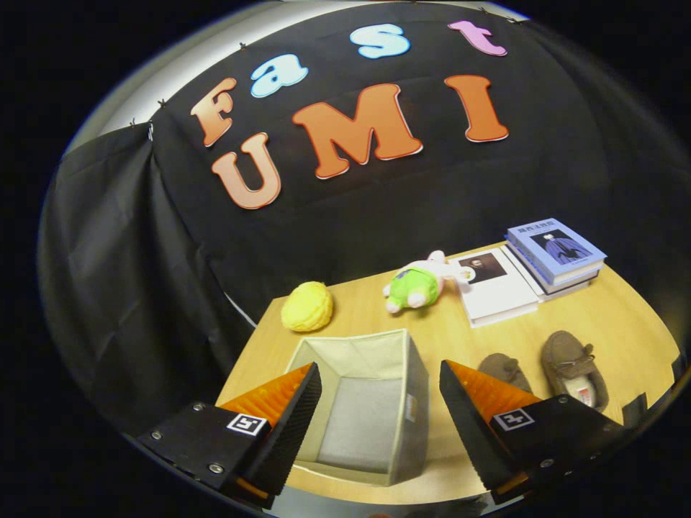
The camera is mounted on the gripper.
**depth of the open grey fabric storage box near 366,410
1: 710 mm
2: 1510 mm
3: 334 mm**
3

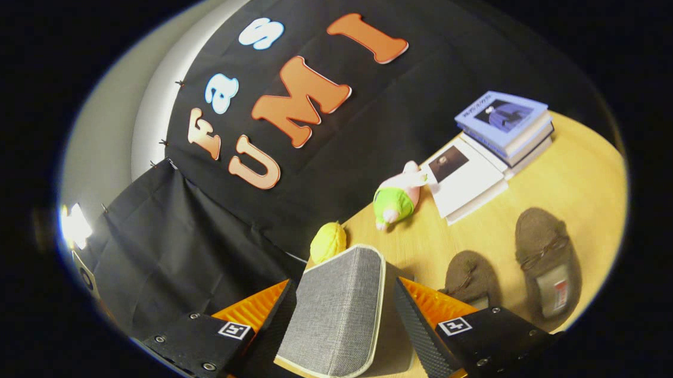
**depth of the spot at 426,64
1: 490 mm
2: 740 mm**
1

